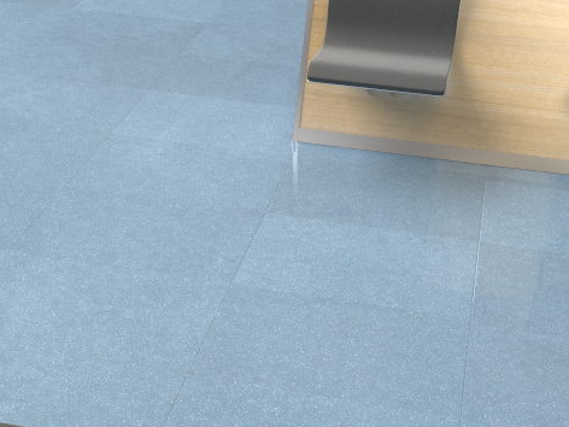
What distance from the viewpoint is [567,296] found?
335 centimetres

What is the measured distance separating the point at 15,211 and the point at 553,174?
2.02 m

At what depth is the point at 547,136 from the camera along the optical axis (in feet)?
13.6

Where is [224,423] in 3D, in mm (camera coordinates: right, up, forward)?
(-153, -539, 2705)

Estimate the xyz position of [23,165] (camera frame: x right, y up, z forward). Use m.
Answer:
(-0.97, 0.18, 4.00)

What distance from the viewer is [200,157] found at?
4130mm

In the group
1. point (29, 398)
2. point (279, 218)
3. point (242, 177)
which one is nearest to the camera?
point (29, 398)

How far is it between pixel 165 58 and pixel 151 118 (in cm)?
72

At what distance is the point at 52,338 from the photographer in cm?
301

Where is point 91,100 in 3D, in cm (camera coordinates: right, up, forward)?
(-83, 48, 459)

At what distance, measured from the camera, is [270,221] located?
3695 mm

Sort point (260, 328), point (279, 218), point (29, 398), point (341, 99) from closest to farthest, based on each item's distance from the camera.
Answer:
point (29, 398) → point (260, 328) → point (279, 218) → point (341, 99)

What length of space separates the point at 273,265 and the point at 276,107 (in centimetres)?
133

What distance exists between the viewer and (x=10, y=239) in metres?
3.50

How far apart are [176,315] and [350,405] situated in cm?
64

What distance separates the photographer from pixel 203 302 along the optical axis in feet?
10.5

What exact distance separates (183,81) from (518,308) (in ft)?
7.02

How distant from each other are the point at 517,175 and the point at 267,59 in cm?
152

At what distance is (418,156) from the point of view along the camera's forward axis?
423 cm

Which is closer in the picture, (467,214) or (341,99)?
(467,214)

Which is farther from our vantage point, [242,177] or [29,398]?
[242,177]

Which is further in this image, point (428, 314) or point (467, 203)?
point (467, 203)

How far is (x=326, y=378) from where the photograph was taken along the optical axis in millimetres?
2901
